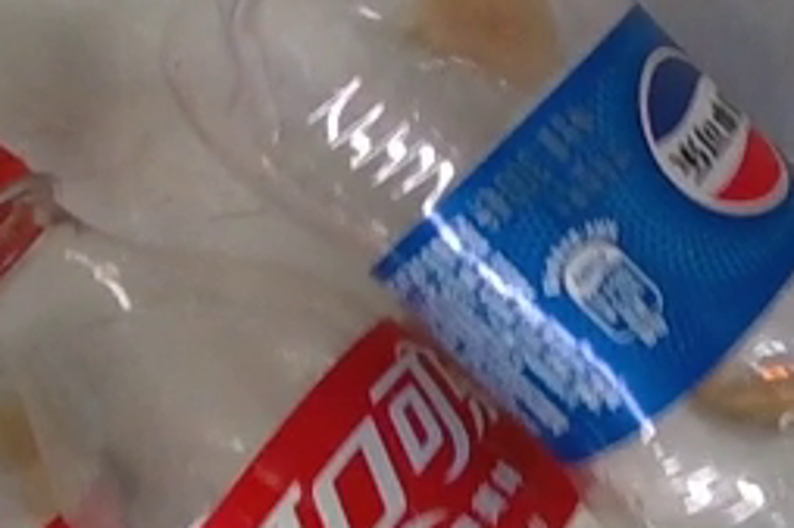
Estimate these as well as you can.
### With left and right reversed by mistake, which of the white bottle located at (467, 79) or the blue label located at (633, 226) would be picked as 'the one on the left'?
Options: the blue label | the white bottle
the blue label

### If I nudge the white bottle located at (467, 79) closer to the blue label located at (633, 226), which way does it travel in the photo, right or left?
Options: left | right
right

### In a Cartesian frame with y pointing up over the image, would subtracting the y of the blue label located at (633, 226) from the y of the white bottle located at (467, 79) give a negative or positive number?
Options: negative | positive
positive

